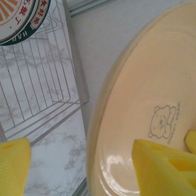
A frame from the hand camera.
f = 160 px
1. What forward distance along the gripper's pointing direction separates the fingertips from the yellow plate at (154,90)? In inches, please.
2.1
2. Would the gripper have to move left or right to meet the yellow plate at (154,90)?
right
